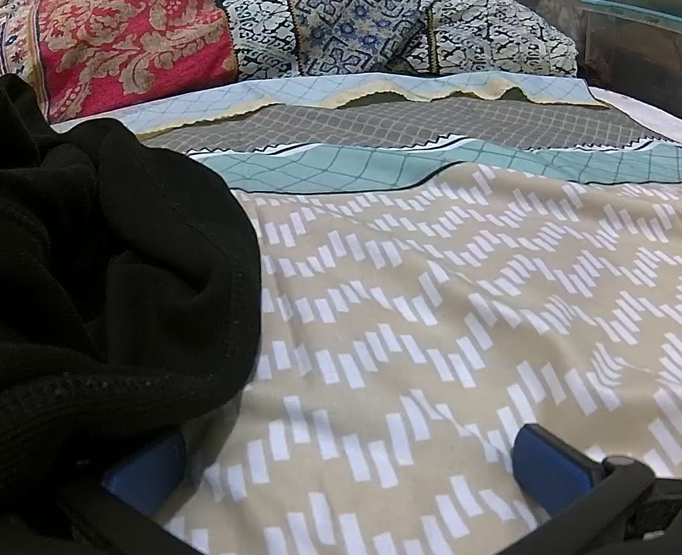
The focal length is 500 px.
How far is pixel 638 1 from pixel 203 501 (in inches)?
33.60

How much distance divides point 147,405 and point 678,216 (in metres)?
0.289

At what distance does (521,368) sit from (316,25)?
55.1 centimetres

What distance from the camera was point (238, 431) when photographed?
136 mm

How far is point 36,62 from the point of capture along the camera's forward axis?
0.438 m

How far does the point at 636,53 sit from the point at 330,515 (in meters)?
0.801

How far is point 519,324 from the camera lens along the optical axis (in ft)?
0.585

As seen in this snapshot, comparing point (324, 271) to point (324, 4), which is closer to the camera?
point (324, 271)

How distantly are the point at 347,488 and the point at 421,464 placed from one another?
0.072 ft

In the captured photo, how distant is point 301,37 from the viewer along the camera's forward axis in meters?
0.569

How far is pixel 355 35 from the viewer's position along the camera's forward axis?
59.6 cm

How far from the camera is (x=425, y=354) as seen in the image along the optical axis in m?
0.167

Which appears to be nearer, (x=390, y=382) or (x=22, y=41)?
(x=390, y=382)

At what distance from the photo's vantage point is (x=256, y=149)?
0.354 m

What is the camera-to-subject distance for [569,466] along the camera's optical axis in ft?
0.298

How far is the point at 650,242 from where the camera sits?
235mm

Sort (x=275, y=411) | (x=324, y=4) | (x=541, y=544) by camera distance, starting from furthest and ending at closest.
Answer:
(x=324, y=4) → (x=275, y=411) → (x=541, y=544)

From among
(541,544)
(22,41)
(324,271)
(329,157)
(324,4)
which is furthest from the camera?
(324,4)

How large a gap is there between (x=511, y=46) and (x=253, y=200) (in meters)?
0.524

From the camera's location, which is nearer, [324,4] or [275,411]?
[275,411]

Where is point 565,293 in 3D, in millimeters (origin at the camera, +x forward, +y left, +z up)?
(198, -96, -6)

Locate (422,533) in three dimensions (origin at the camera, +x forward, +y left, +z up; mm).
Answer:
(109, -20, -62)

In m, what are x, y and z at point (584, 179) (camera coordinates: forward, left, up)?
(0.319, -0.172, 0.072)
